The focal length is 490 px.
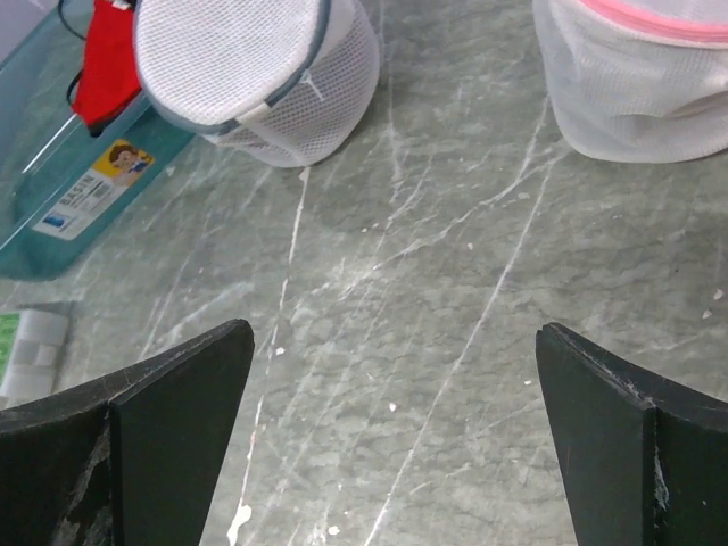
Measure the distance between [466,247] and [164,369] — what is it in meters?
0.29

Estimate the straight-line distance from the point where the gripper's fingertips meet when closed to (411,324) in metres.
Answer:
0.22

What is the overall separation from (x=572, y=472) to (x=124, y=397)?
9.8 cm

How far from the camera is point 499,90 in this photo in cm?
39.4

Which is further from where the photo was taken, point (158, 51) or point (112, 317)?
point (112, 317)

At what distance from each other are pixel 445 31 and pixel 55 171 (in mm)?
512

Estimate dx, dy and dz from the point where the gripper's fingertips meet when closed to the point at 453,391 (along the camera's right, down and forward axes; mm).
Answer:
(54, 65, 191)

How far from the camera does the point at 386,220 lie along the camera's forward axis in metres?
0.41

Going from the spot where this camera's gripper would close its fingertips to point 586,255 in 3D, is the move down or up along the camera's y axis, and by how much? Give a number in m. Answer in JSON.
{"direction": "up", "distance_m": 0.030}

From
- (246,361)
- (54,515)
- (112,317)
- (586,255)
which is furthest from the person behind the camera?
(112,317)

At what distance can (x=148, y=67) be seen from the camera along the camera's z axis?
375mm

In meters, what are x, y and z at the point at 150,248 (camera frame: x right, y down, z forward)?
(-0.216, -0.025, 0.526)

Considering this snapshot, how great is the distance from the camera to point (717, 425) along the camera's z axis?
0.209ft

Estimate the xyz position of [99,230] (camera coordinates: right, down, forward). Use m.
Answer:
(-0.281, -0.046, 0.556)

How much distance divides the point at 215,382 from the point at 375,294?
0.27 meters

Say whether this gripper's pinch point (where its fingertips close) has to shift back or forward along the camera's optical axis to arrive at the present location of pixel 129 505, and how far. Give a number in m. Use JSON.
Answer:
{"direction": "back", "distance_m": 0.058}

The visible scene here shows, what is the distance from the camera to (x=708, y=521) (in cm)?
6.1

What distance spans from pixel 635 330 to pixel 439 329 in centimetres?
13.1

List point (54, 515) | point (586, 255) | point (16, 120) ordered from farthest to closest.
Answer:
point (16, 120)
point (586, 255)
point (54, 515)

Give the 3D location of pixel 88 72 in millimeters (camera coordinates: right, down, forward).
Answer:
(-311, -229, 589)

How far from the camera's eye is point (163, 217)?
533 mm

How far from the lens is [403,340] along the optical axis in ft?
1.21

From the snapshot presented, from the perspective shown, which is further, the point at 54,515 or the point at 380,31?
the point at 380,31

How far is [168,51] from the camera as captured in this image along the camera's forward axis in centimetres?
37.4

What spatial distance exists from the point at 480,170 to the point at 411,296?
0.372ft

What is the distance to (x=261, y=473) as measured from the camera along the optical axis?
39.1cm

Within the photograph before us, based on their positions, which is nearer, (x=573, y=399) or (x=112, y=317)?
(x=573, y=399)
